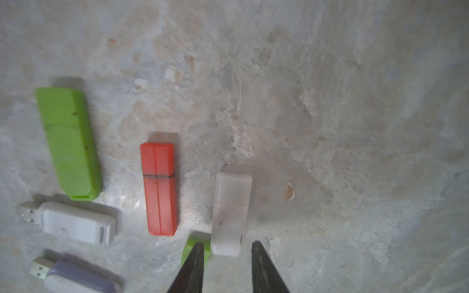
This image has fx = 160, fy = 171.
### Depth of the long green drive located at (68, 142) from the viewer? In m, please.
Approx. 0.089 m.

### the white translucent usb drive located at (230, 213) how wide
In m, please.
Approx. 0.021 m.

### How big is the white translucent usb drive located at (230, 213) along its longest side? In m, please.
Approx. 0.052 m.

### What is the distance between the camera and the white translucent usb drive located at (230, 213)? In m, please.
Approx. 0.102 m.

